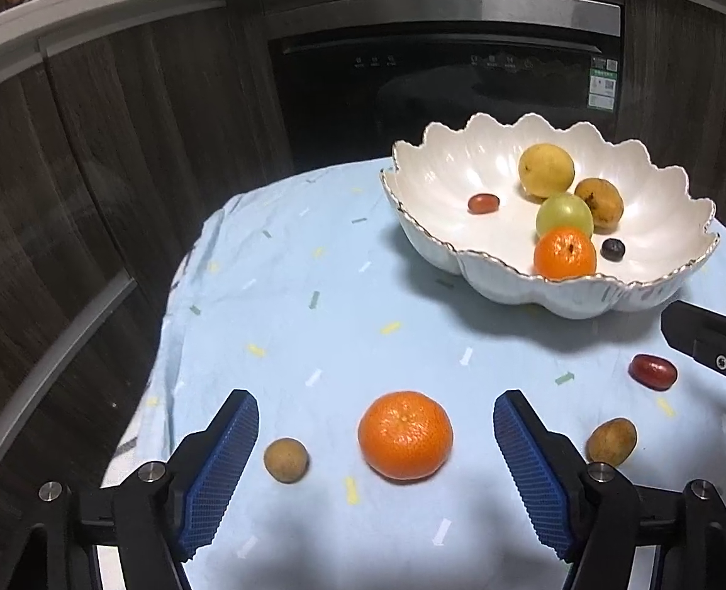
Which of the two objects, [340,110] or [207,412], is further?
[340,110]

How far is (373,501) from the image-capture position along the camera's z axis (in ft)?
0.56

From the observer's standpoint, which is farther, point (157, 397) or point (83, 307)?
point (83, 307)

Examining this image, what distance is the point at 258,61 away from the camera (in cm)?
59.7

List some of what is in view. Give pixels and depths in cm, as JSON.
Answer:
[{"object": "cloth-covered bench", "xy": [267, 306], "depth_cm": 28.4}, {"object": "loose round orange mandarin", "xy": [405, 435], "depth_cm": 16.5}]

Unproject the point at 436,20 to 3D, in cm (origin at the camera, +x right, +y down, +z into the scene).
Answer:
(10.6, -40.9, 46.4)

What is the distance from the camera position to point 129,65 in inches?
14.97

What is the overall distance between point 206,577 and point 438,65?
2.126ft

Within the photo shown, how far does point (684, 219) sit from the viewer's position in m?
0.24

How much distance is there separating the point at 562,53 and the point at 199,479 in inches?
24.36

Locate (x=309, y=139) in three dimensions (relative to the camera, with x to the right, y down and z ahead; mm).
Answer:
(-103, -293, 689)

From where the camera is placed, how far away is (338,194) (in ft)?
1.34

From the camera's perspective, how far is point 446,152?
14.06 inches

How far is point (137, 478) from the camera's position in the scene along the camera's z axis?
6.7 cm

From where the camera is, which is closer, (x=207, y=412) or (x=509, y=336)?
(x=207, y=412)

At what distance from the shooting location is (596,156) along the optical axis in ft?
1.10

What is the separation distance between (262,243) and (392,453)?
24.6 cm

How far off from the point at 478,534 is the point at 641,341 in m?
0.17
